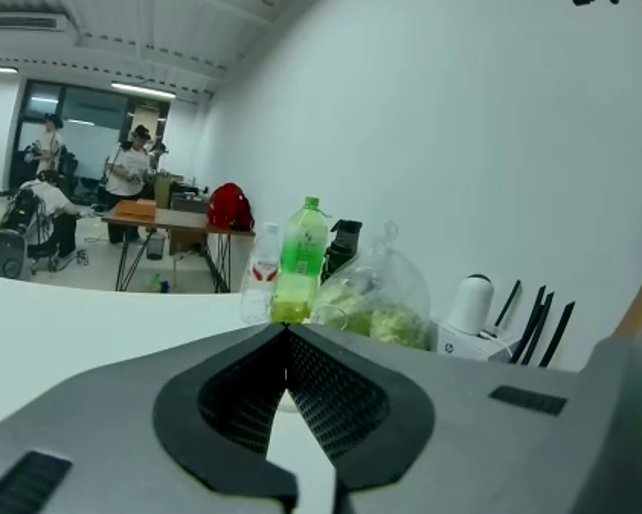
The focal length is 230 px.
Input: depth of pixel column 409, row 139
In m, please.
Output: 0.686 meters.
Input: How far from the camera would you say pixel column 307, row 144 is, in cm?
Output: 111.1 centimeters.
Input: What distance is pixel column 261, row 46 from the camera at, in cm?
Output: 170.0 centimeters.
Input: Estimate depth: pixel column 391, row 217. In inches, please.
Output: 29.9 inches.
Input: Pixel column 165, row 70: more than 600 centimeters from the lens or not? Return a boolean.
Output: False
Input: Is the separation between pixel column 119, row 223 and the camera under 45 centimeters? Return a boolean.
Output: False
